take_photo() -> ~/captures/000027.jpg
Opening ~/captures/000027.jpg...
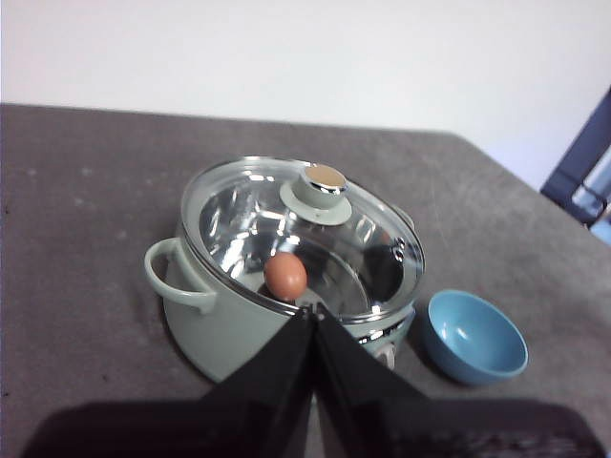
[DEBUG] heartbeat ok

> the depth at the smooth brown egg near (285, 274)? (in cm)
Approximately 43.4 centimetres.
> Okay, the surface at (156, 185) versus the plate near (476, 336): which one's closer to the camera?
The plate near (476, 336), by the look of it.
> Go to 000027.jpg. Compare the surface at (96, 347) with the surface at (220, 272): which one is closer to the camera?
The nearer one is the surface at (220, 272).
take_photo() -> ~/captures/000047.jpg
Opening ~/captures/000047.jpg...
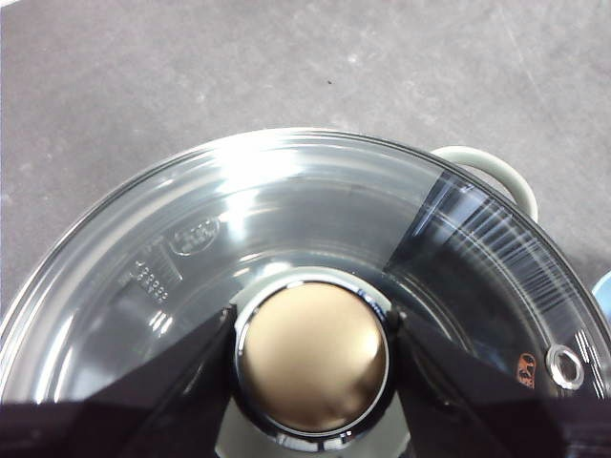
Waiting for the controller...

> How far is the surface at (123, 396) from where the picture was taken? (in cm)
Roughly 8.0 centimetres from the viewpoint.
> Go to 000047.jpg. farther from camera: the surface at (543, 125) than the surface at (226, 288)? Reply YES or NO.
YES.
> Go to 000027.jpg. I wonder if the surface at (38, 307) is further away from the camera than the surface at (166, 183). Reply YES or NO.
NO.
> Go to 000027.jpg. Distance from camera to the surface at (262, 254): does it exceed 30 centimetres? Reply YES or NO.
YES.
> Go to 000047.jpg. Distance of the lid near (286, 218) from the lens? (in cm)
It's roughly 22.3 centimetres from the lens.
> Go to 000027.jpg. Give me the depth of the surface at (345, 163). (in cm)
It's roughly 86.7 centimetres from the lens.
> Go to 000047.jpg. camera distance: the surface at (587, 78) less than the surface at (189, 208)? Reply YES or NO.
NO.
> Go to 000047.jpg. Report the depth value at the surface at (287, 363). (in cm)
Approximately 10.4 centimetres.
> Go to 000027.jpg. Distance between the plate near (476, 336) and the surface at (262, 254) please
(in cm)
About 28.0 centimetres, straight-line.
